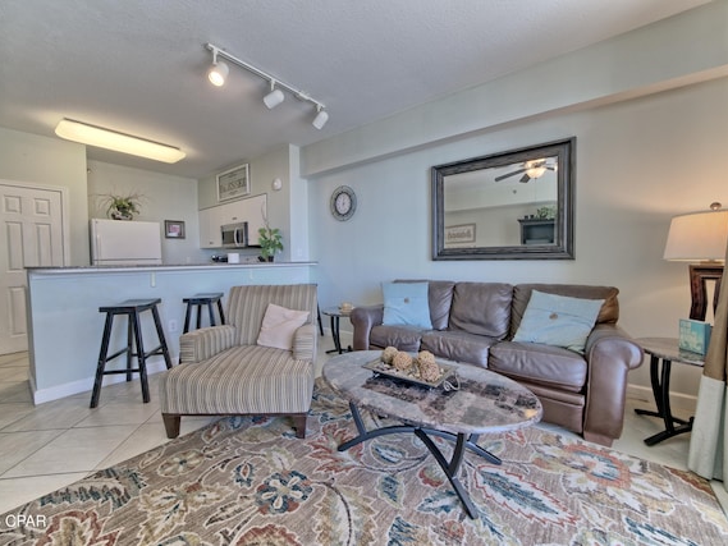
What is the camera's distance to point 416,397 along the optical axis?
1.42 metres

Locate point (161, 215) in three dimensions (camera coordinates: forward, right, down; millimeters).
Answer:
(5319, -3485, -991)

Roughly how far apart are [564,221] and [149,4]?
3.24m

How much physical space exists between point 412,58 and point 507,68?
807 millimetres

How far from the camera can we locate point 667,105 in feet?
7.12

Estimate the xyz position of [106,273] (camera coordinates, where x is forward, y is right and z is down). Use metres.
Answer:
(2.70, -2.25, 0.00)

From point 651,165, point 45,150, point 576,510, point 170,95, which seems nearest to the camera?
point 576,510

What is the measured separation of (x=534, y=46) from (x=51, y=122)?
4751 mm

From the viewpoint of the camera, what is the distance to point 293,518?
1286mm

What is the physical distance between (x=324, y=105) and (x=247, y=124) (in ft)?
3.25

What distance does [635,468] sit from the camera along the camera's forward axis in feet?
5.17

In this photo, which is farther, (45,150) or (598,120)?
(45,150)

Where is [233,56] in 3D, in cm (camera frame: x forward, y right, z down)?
(232, -98, -162)

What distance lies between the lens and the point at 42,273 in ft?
7.71

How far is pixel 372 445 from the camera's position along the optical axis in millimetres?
1768

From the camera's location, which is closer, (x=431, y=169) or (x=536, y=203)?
(x=536, y=203)

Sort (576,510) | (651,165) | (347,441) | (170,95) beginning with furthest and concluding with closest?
(170,95)
(651,165)
(347,441)
(576,510)

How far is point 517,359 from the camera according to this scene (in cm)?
202

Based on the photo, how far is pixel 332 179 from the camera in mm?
4187

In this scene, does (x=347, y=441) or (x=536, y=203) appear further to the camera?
(x=536, y=203)

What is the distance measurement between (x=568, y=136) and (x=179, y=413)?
346cm

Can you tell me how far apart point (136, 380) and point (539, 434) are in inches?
129

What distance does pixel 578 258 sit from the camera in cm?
253
